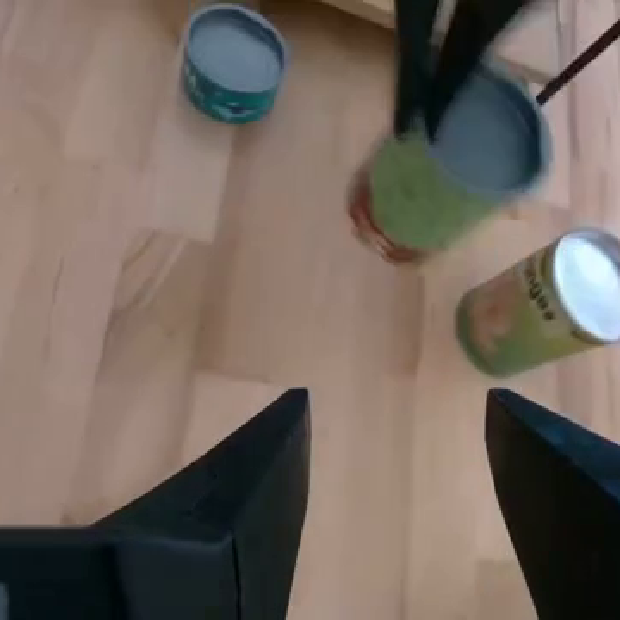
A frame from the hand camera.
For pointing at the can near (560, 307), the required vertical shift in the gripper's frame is down.
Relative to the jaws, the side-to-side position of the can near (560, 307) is 9.9 centimetres to the right.
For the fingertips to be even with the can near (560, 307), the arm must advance 18.1 centimetres.
